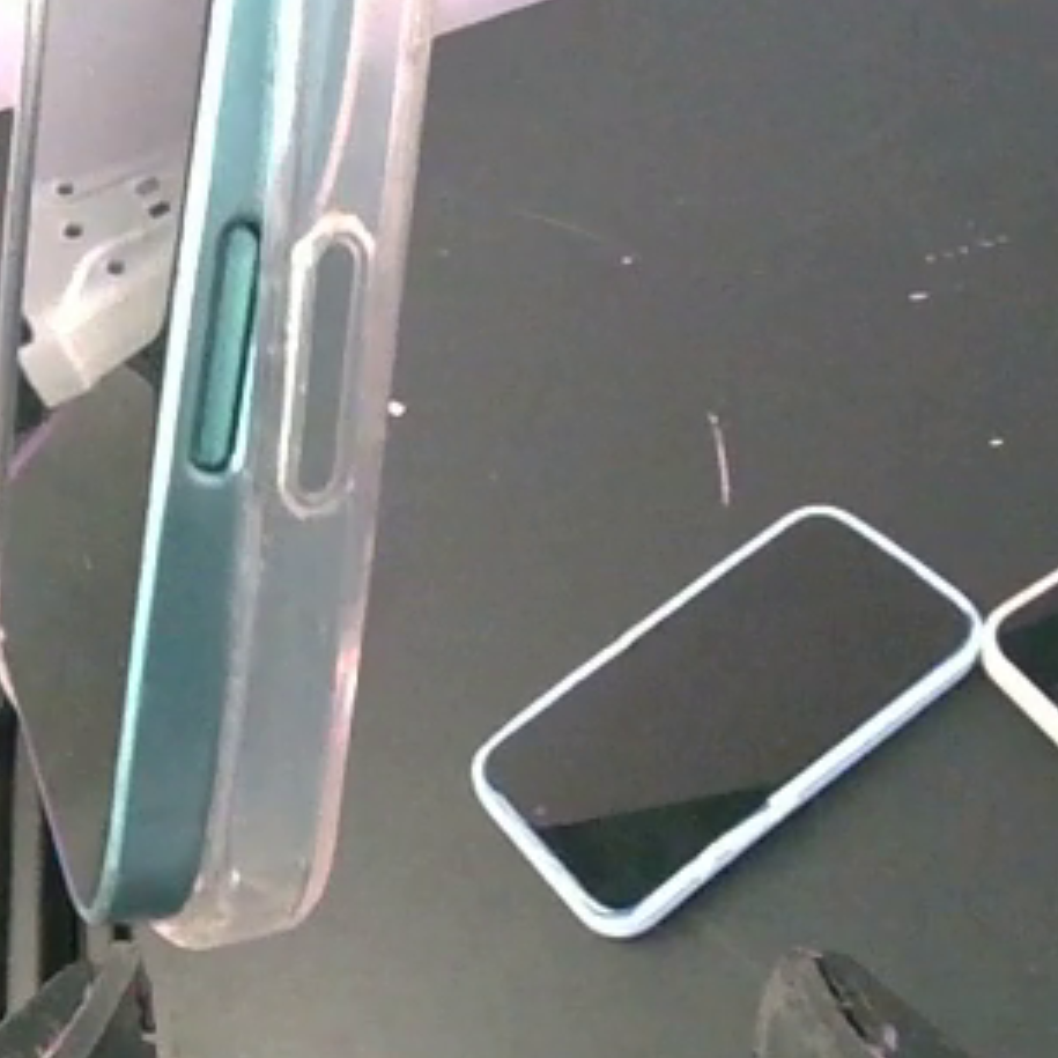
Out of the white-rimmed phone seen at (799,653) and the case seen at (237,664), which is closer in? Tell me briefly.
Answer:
The case is closer.
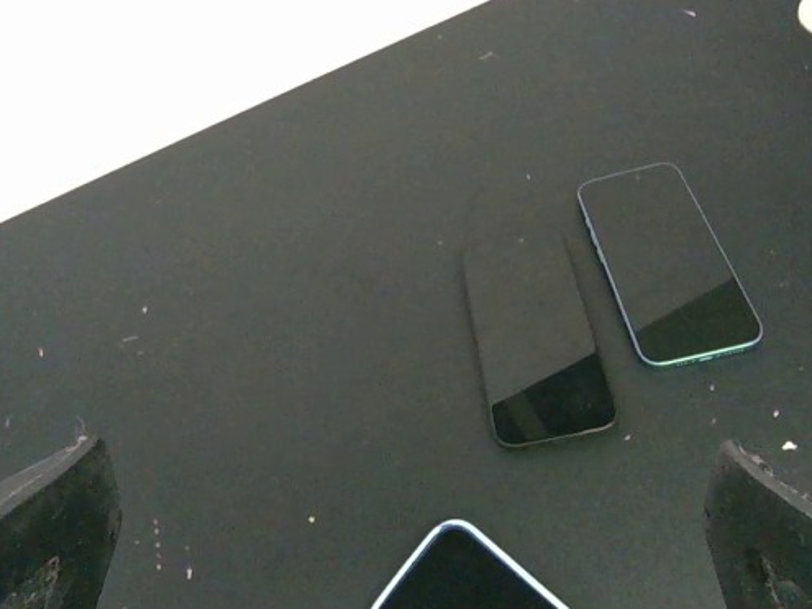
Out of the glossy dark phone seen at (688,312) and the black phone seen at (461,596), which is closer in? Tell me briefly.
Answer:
The black phone is closer.
